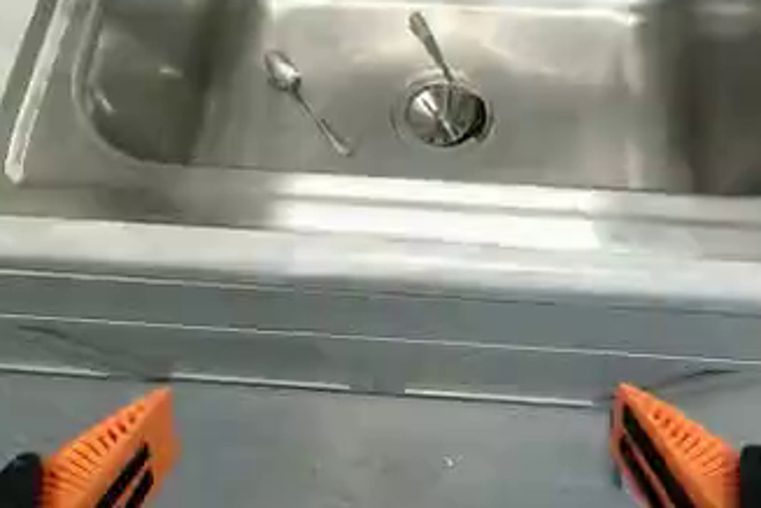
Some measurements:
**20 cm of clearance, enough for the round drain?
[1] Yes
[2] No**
[1] Yes

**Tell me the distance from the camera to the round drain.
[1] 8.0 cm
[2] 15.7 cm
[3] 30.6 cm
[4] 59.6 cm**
[4] 59.6 cm

